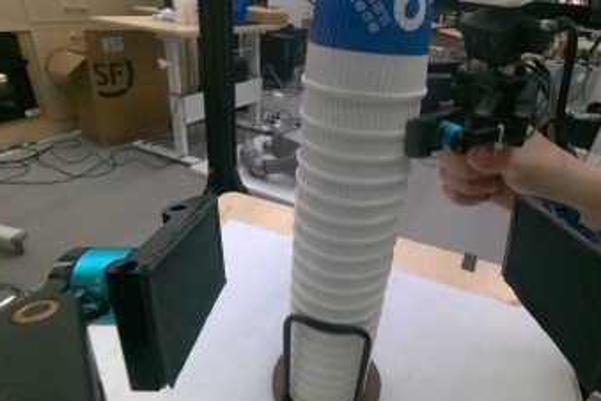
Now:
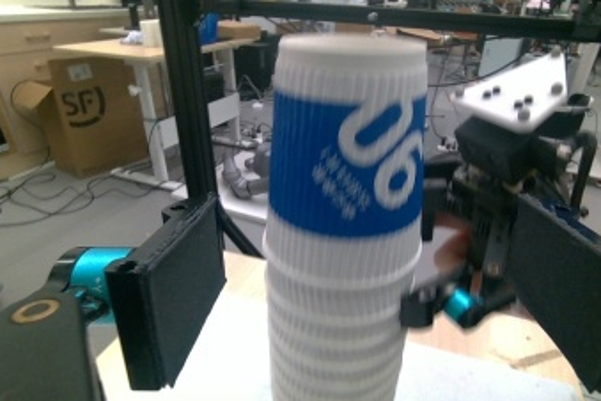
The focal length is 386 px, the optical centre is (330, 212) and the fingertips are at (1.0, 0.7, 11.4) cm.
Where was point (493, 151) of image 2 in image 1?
[490, 32]
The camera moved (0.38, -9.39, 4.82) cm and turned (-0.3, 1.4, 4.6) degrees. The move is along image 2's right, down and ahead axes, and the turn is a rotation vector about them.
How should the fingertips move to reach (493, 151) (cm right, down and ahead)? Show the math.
Match in image 1: (490, 32)
Lens distortion: small
With the camera's turn undone = (490, 32) rotated by (0.3, -1.4, -4.6) degrees = (465, 19)
Shift in y = 19 - 151 = -132 px
Pixels from centre = 19 - 212 = -193 px
Depth = (focal length * move down - pixels from centre * move ahead) / shift = (386 * (-9.39) - (-193) * 4.82) / (-132) = (-3624.54 - (-930.26)) / (-132) = -2694.28 / (-132) = 20.4 cm
Right of the camera = (x - centre x) * depth / focal length = (493 - 330) * 20.4 / 386 = 8.6 cm
Down from the camera = (y - centre y) * depth / focal length = (151 - 212) * 20.4 / 386 = -3.2 cm
From the fingertips = (right, down, depth) - fingertips = (8.6, -3.2, 20.4) - (1.0, 0.7, 11.4) = (7.6, -3.9, 9.0) cm
Would closing now pinch that exact spot? no
